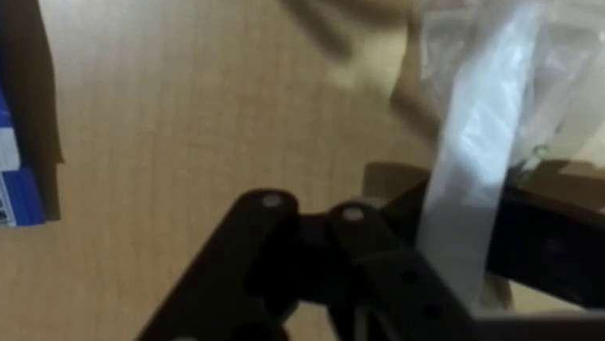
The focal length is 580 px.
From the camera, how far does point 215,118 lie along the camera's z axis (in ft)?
0.552

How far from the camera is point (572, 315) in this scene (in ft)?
0.309

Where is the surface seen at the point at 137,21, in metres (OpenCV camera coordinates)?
(-0.046, -0.042, 0.164)

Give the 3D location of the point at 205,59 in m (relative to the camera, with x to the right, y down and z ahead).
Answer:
(-0.027, -0.031, 0.163)

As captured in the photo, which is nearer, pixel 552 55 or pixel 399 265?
pixel 399 265

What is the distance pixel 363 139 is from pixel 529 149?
4.4 cm

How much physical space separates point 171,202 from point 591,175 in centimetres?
12.0

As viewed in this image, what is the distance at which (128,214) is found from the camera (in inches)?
7.24

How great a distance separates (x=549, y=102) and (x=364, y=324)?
7.6 centimetres

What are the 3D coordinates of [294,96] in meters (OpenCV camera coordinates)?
(-0.002, -0.021, 0.161)

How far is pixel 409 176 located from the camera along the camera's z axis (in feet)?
0.527

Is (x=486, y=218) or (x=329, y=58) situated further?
(x=329, y=58)

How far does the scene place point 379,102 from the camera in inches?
6.14

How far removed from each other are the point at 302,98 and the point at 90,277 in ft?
0.300

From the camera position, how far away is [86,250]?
19.1cm

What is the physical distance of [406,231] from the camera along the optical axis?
0.422 feet

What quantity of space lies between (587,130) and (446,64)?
1.64 inches

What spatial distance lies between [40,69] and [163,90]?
37 millimetres

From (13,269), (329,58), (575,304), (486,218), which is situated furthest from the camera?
(13,269)

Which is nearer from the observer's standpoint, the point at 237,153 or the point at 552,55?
the point at 552,55

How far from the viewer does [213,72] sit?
0.164 m

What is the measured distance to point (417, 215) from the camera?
5.24 inches

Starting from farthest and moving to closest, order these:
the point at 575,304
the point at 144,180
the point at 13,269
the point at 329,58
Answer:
the point at 13,269, the point at 144,180, the point at 329,58, the point at 575,304
